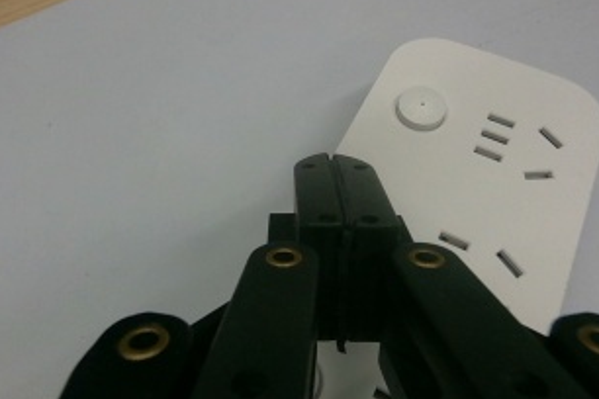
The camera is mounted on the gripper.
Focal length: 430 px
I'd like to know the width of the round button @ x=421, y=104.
15 millimeters
